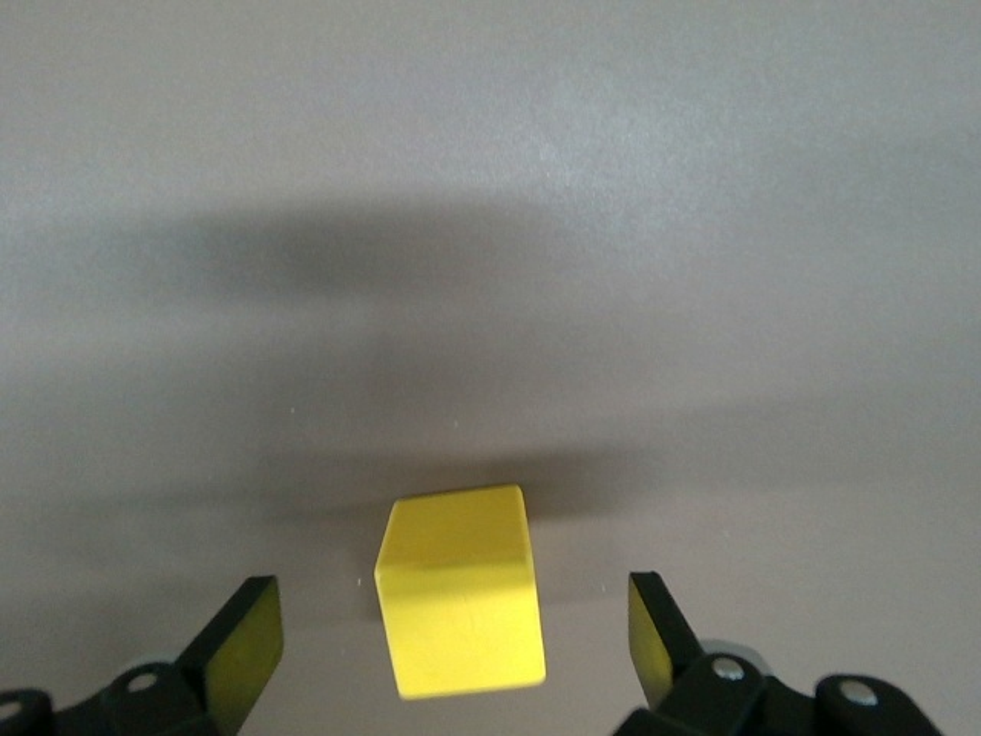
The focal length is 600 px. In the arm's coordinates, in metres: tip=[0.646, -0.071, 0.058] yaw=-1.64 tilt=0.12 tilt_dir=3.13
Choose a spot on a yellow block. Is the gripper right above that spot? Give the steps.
Yellow block: at (454, 571)
Where the gripper would land: (459, 533)
Gap right in the picture ≈ -0.002 m
Gap up in the picture ≈ -0.006 m
Picture right, in the arm's axes = (cos(yaw), sin(yaw)) = (cos(-1.64), sin(-1.64)) = (-0.069, -0.998)
Picture up, in the arm's axes = (-sin(yaw), cos(yaw)) = (0.998, -0.069)
Move = gap right × picture right + gap up × picture up = -0.002 × (-0.069, -0.998) + (-0.006) × (0.998, -0.069) = (-0.006, 0.002) m
New position = tip + move = (0.646, -0.071) + (-0.006, 0.002) = (0.640, -0.069) m
Length of the move = √((-0.006)² + 0.002²) = 0.006 m
Lined up (within 0.02 m)? 0.006 < 0.02, so yes
